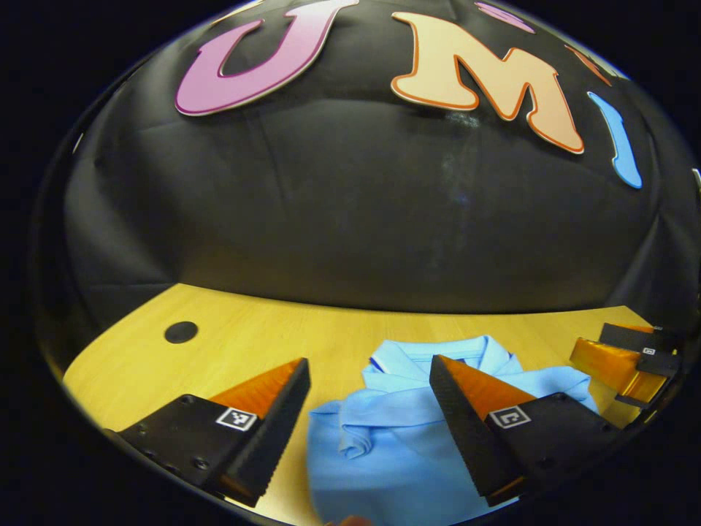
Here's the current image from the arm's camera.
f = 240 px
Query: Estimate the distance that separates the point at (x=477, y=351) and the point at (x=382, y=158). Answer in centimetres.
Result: From the point at (x=477, y=351) to the point at (x=382, y=158) it is 28.6 centimetres.
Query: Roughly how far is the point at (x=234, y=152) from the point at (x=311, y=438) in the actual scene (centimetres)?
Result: The point at (x=234, y=152) and the point at (x=311, y=438) are 37.3 centimetres apart.
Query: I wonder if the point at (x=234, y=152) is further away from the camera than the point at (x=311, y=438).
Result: yes
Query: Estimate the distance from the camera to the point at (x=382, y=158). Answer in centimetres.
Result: The distance between the camera and the point at (x=382, y=158) comes out to 25.6 centimetres.
